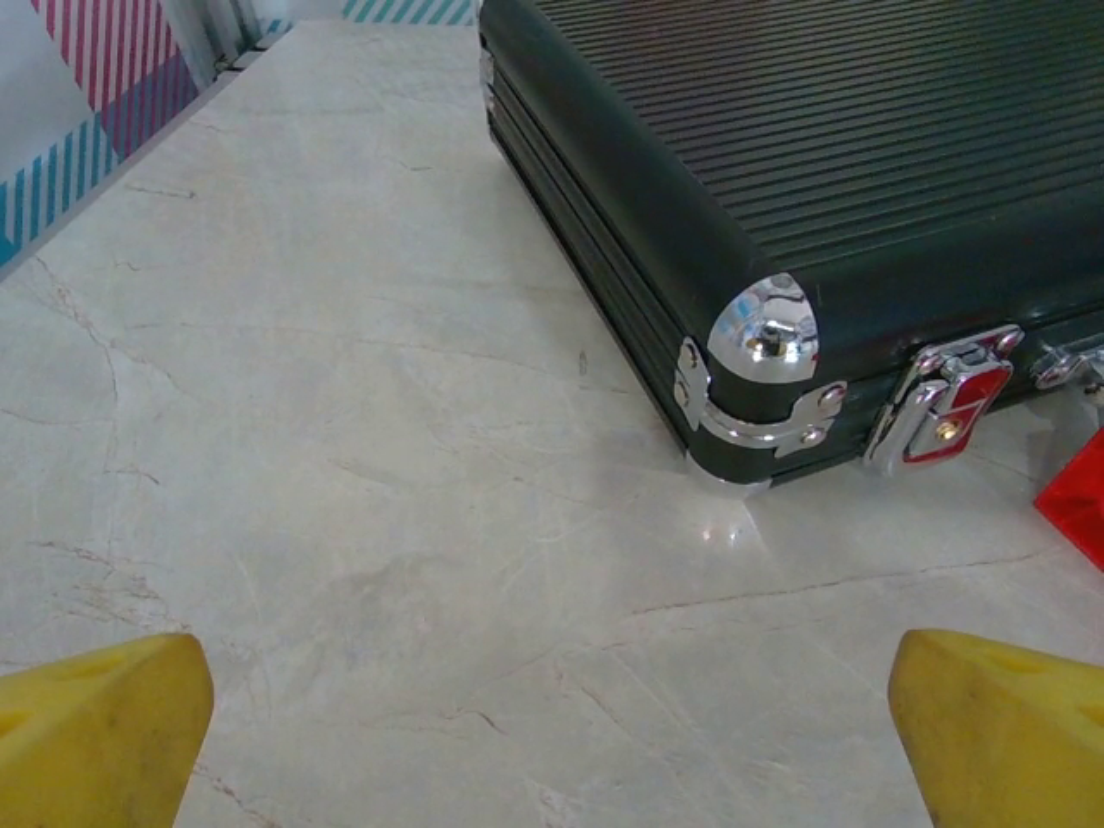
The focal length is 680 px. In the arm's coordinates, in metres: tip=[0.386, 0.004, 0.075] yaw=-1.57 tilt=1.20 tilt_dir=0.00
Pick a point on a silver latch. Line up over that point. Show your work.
Silver latch: at (940, 401)
Spot straight below the gripper: (551, 788)
Offset right in the image ≈ 0.085 m
Offset up in the image ≈ 0.062 m
Image right, in the arm's axes = (cos(yaw), sin(yaw)) = (cos(-1.57), sin(-1.57)) = (0.001, -1.000)
Image up, in the arm's axes = (-sin(yaw), cos(yaw)) = (1.000, 0.001)
Move = offset right × image right + offset up × image up = 0.085 × (0.001, -1.000) + 0.062 × (1.000, 0.001) = (0.062, -0.085) m
Goal = tip + move = (0.386, 0.004) + (0.062, -0.085) = (0.448, -0.081) m
Distance to move = √(0.062² + (-0.085)²) = 0.105 m
Lined up before moving (within 0.02 m)? 0.105 ≥ 0.02, so no
